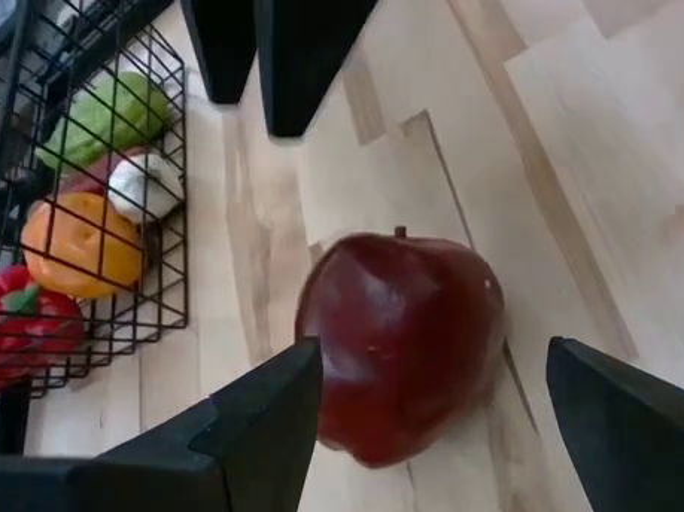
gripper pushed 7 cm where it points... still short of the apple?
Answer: No
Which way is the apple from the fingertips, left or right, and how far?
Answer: It comes to 0.8 cm left.
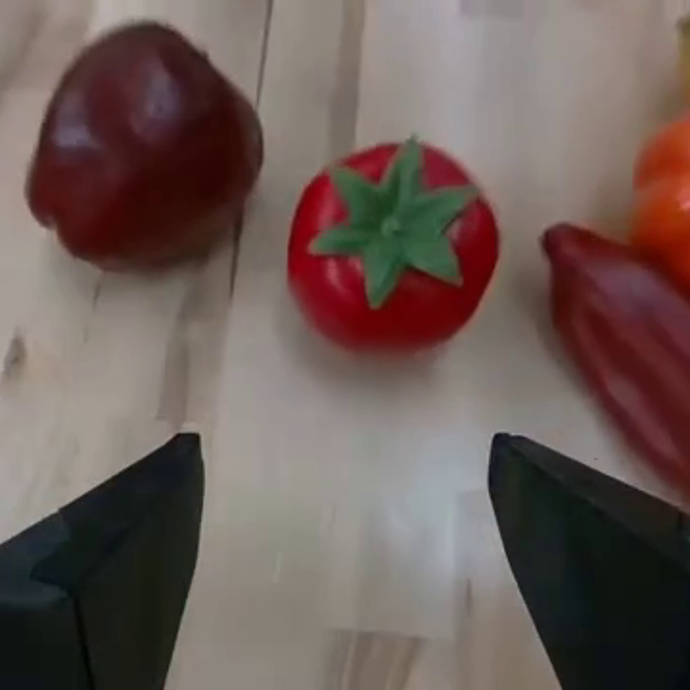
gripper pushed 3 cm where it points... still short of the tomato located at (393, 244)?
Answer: Yes
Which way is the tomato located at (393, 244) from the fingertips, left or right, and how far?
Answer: It comes to 1.9 cm right.
